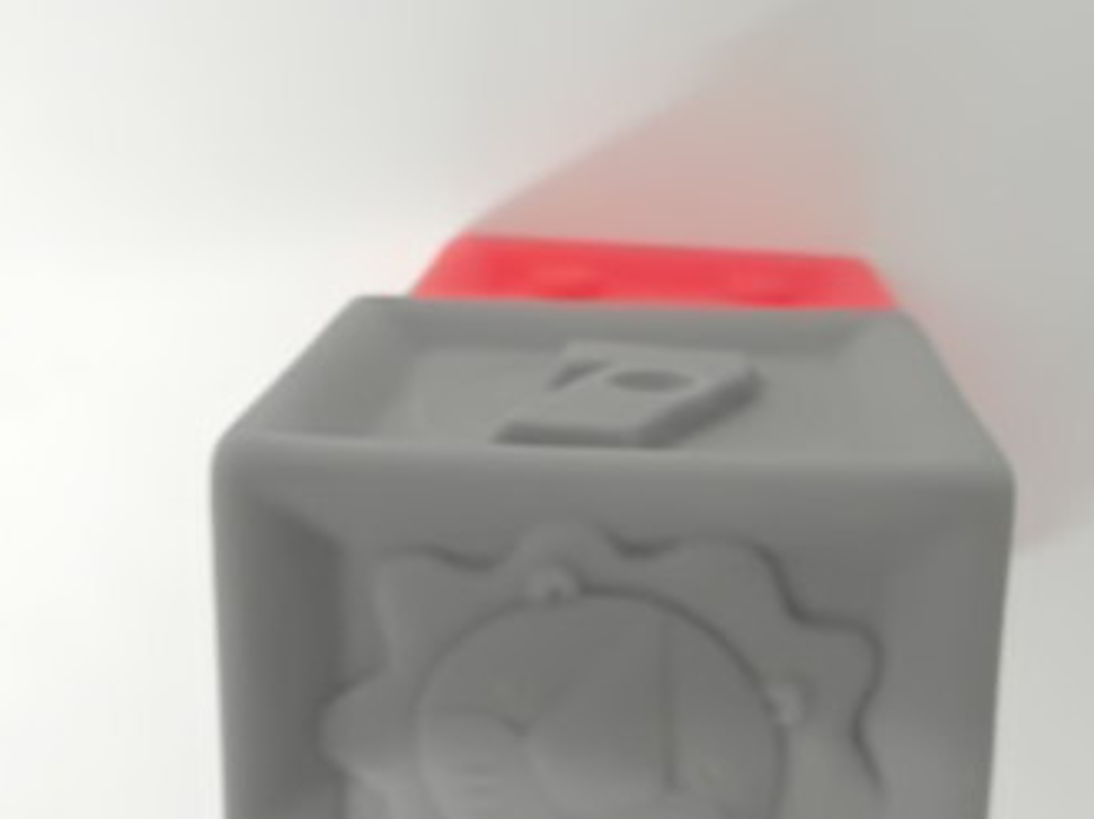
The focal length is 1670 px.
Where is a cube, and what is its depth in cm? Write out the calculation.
Position in the image: (614, 595)
Endpoints: (227, 710), (993, 728)
Size in pixels = √((993 − 227)² + (728 − 710)²) = 766 px
Real size ≈ 5.4 cm
Distance = focal length × real size ÷ size in pixels = 1670 × 5.4 ÷ 766 = 11.8 cm
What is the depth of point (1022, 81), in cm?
21.1
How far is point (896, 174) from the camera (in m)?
0.214
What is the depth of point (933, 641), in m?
0.117
